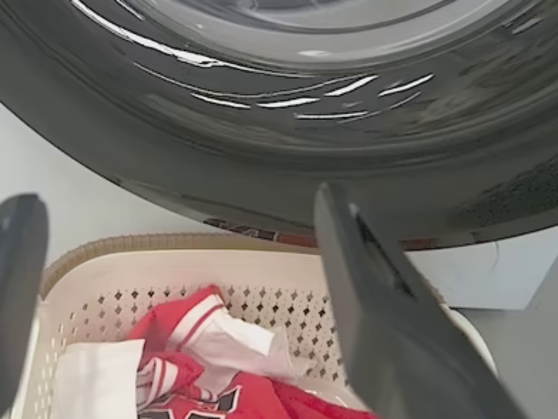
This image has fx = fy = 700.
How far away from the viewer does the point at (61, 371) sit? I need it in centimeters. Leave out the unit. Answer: 46.2
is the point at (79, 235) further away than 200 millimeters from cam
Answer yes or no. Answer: Yes
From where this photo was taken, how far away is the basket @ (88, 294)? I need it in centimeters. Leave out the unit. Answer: 48.4
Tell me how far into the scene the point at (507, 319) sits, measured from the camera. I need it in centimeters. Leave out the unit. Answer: 65.5
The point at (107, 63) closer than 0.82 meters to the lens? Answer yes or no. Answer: Yes
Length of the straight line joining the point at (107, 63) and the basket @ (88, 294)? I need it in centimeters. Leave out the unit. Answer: 17.3
